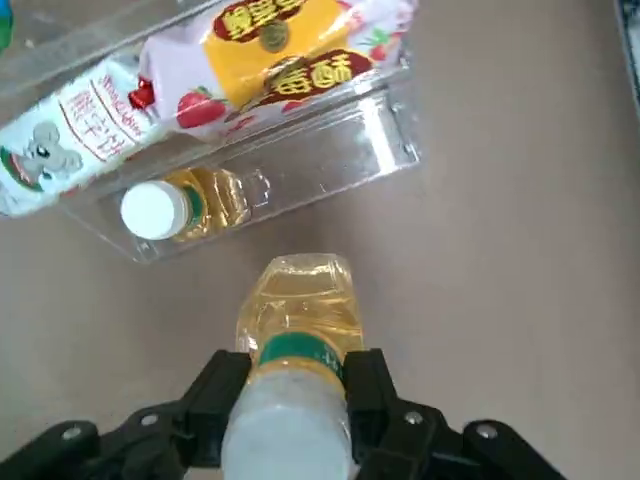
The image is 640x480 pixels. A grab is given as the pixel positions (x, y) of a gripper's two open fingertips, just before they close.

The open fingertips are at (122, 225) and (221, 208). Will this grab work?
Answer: Yes

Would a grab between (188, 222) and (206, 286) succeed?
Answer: No

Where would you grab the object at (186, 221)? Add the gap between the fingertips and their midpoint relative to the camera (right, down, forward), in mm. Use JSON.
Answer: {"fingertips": [[152, 163], [188, 249]], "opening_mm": 69, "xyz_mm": [-114, -28, 289]}

